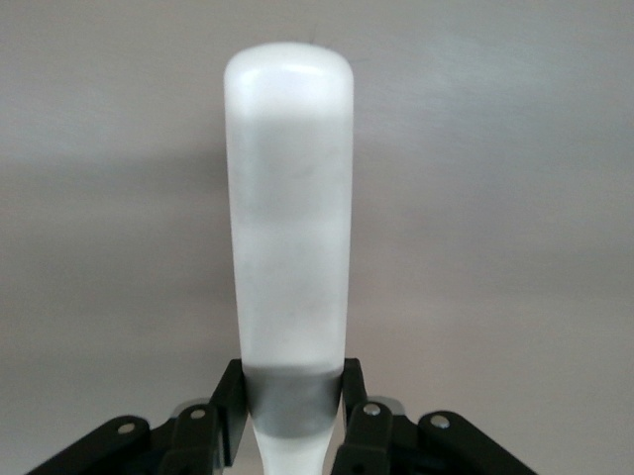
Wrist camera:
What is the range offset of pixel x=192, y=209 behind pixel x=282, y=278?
164 mm
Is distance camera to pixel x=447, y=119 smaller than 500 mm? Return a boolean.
true
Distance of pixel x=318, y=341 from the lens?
133 mm
